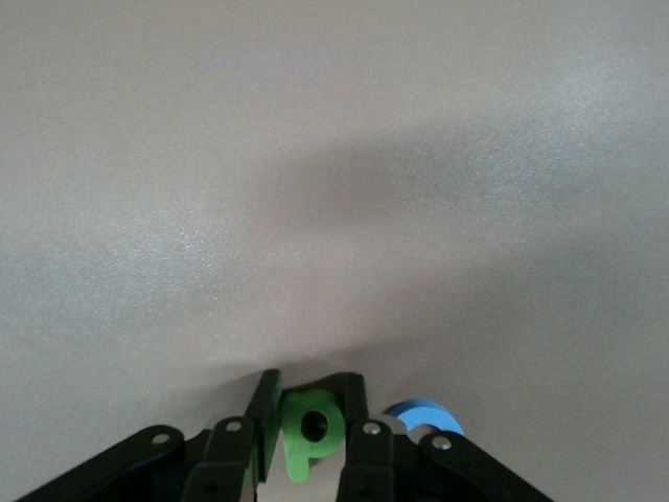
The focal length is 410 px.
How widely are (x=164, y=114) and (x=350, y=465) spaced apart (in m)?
0.134

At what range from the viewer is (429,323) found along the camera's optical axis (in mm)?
160

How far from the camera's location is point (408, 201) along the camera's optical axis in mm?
156

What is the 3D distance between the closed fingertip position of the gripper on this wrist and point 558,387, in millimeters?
101

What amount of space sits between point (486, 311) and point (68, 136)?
0.173 m

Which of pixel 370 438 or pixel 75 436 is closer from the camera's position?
pixel 370 438

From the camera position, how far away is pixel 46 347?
15.5 cm

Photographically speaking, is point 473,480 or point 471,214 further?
point 471,214

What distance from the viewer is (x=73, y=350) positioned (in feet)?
0.511

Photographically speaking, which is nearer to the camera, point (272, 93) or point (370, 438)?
point (370, 438)

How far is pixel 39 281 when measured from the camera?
0.502ft

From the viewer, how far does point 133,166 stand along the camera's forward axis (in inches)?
5.94

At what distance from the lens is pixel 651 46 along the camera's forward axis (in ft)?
0.505

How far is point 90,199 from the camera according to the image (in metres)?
0.151

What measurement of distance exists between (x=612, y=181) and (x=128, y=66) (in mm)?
190

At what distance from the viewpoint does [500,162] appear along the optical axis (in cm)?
15.6

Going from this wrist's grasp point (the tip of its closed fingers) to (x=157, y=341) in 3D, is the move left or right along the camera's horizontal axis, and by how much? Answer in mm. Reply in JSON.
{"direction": "left", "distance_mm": 60}

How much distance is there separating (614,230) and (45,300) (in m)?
0.224

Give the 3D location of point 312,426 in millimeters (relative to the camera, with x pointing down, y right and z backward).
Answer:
(64, -10, -152)

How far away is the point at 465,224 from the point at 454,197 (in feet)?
0.038

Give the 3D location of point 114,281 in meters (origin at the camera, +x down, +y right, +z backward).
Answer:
(0.010, -0.086, -0.154)

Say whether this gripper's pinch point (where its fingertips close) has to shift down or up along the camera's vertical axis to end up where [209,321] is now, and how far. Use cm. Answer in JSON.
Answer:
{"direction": "up", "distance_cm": 3.7}

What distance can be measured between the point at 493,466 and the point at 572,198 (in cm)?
10.9

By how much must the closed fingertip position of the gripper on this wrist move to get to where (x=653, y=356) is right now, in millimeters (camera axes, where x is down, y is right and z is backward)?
(-21, 140, 0)

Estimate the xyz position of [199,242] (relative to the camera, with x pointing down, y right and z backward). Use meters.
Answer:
(-0.005, -0.053, -0.154)
